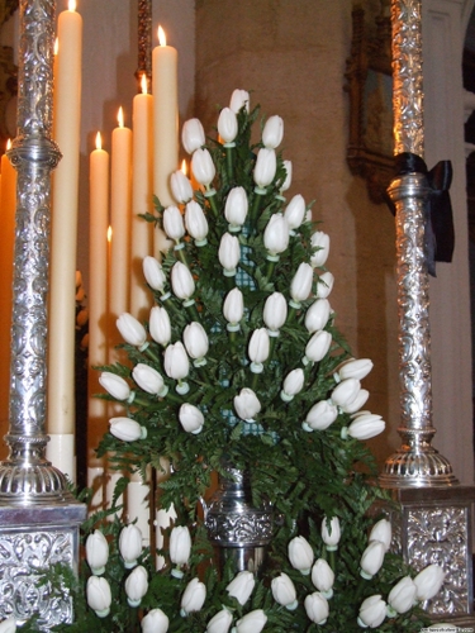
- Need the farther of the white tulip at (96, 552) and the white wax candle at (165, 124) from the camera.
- the white wax candle
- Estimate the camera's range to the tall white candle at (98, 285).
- about 183.6 cm
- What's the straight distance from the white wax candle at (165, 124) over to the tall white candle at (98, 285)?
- about 30.1 cm
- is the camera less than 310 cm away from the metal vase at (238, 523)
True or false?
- true
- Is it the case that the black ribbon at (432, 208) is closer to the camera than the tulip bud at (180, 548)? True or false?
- false
